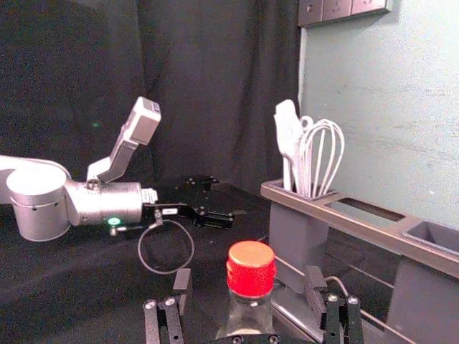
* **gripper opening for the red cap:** 3.1 centimetres
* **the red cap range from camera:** 16.5 centimetres
